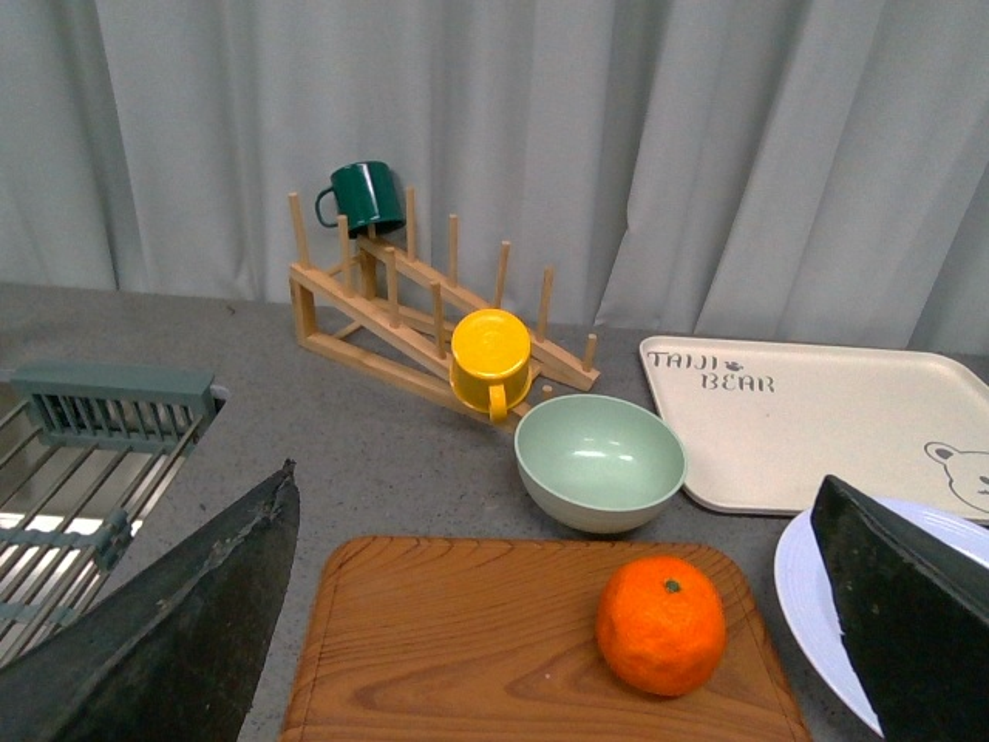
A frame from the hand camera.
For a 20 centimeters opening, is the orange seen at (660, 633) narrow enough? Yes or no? yes
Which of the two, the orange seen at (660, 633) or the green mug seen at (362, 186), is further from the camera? the green mug
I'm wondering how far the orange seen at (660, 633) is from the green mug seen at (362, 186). 54.2 centimeters
